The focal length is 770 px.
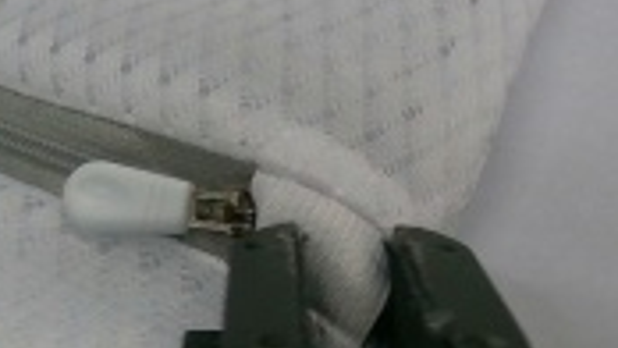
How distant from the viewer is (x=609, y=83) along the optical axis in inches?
5.49

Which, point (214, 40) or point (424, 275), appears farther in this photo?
point (214, 40)

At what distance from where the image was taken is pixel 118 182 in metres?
0.105

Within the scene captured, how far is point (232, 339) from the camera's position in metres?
0.073

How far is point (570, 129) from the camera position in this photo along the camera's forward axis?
0.134m

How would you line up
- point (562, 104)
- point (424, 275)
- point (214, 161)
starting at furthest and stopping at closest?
point (562, 104)
point (214, 161)
point (424, 275)

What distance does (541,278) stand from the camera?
11.7cm

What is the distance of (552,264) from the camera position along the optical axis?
0.387 ft

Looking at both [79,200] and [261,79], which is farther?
[261,79]

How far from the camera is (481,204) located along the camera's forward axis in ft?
0.389

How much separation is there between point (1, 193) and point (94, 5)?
39 mm

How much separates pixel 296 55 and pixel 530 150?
0.042 metres

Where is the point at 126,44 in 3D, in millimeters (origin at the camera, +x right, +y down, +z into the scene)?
(-30, -21, 130)

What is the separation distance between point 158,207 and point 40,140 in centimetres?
3.0

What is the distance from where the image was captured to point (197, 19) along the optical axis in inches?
5.34

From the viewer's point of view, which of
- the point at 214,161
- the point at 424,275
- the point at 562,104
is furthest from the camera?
the point at 562,104

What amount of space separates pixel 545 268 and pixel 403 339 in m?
0.039

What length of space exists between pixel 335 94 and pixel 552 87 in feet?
0.137

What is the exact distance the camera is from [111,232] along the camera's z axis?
10.4 cm

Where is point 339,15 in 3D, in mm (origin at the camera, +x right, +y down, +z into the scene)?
(5, -27, 137)

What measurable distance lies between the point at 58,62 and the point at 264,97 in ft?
0.116

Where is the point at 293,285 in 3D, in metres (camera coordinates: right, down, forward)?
(-0.002, 0.012, 0.084)
